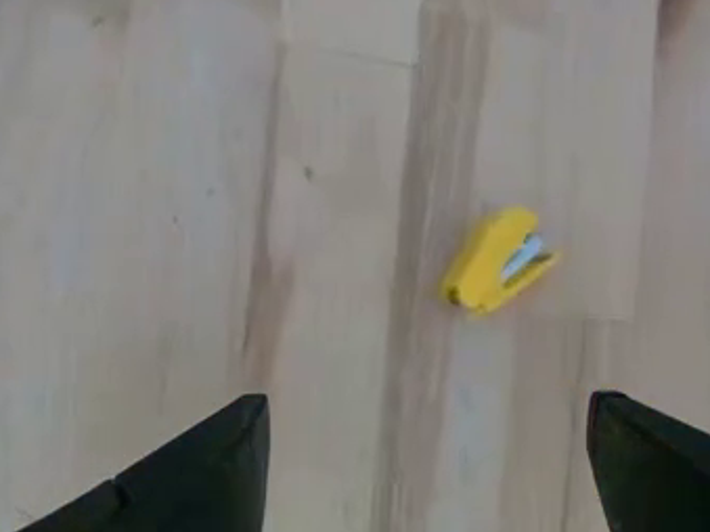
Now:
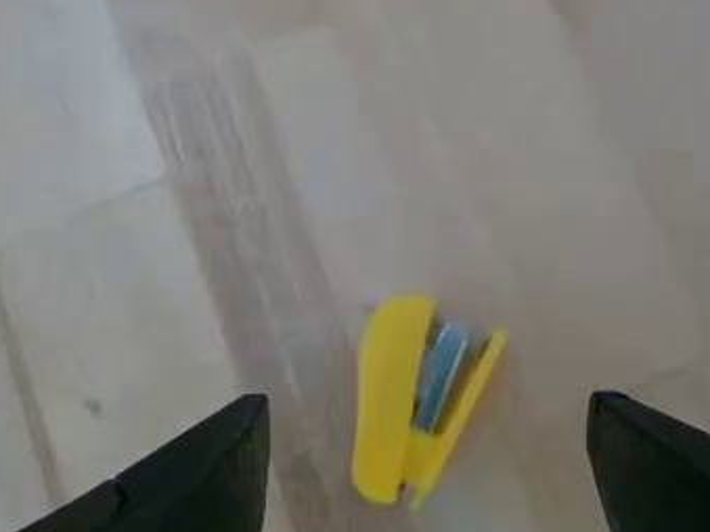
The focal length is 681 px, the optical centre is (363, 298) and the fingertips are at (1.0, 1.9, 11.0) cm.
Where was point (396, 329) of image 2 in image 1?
[515, 223]
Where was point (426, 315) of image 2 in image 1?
[530, 225]
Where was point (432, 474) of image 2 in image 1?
[493, 305]
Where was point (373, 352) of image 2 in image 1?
[498, 228]
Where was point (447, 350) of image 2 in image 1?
[529, 249]
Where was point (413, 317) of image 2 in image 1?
[523, 223]
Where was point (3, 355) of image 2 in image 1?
[265, 110]
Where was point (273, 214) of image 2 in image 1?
[461, 123]
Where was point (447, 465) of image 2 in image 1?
[501, 306]
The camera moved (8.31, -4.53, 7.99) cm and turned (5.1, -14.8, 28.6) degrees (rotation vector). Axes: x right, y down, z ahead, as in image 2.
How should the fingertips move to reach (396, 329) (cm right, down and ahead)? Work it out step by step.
In image 1: (515, 223)
Lens distortion: small
Without the rotation = (515, 223) rotated by (-5.1, 14.8, -28.6) degrees = (659, 164)
Parallax in x = 659 − 396 = 263 px
Pixels from centre = 659 − 363 = 296 px
Depth = (focal length × move right − pixels from centre × move ahead) / parallax = (681 × 8.31 − 296 × 7.99) / 263 = (5659.11 − 2365.04) / 263 = 3294.07 / 263 = 12.5 cm
Right of the camera = (x − centre x) × depth / focal length = (396 − 363) × 12.5 / 681 = 0.6 cm
Down from the camera = (y − centre y) × depth / focal length = (329 − 298) × 12.5 / 681 = 0.6 cm
Offset = (right, down, depth) − fingertips = (0.6, 0.6, 12.5) − (1.0, 1.9, 11.0) = (-0.4, -1.3, 1.5) cm
Between the fingers? no
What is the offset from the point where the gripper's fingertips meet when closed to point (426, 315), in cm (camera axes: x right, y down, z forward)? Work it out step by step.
In image 1: (530, 225)
Lens distortion: small
Without the rotation = (530, 225) rotated by (-5.1, 14.8, -28.6) degrees = (675, 157)
Parallax in x = 675 − 426 = 249 px
Pixels from centre = 675 − 363 = 312 px
Depth = (focal length × move right − pixels from centre × move ahead) / parallax = (681 × 8.31 − 312 × 7.99) / 249 = (5659.11 − 2492.88) / 249 = 3166.23 / 249 = 12.7 cm
Right of the camera = (x − centre x) × depth / focal length = (426 − 363) × 12.7 / 681 = 1.2 cm
Down from the camera = (y − centre y) × depth / focal length = (315 − 298) × 12.7 / 681 = 0.3 cm
Offset = (right, down, depth) − fingertips = (1.2, 0.3, 12.7) − (1.0, 1.9, 11.0) = (0.2, -1.6, 1.7) cm
Between the fingers? no
